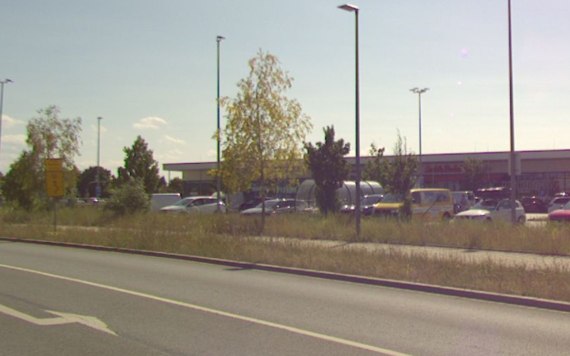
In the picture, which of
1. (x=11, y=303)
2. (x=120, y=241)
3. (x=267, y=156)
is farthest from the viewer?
(x=267, y=156)

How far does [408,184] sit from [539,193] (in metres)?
41.7

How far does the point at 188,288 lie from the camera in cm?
1236

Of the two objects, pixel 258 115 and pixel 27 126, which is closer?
pixel 258 115

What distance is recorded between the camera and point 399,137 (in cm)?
3086

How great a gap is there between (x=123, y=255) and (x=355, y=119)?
7672mm

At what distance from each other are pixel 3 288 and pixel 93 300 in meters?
2.43

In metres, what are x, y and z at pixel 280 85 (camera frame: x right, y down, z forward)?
(-0.09, -3.65, 29.50)

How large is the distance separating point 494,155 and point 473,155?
8.04 ft

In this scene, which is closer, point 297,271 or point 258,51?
point 297,271

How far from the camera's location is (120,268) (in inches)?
632

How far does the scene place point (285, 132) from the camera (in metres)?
29.6

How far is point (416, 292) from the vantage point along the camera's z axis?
11.4 metres

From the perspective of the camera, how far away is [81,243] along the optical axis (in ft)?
76.5

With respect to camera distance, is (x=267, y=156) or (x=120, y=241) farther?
(x=267, y=156)

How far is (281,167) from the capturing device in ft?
98.5

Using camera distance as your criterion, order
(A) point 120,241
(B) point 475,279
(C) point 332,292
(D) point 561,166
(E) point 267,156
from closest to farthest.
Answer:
1. (C) point 332,292
2. (B) point 475,279
3. (A) point 120,241
4. (E) point 267,156
5. (D) point 561,166

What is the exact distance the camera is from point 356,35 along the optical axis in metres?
22.3

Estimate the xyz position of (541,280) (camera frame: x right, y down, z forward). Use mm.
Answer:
(4570, 1796, 12110)

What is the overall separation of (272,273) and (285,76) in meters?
15.5

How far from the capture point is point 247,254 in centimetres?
1709

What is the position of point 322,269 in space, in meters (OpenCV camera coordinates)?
(0.75, 1.75, 14.15)

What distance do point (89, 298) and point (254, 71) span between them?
19.9 meters
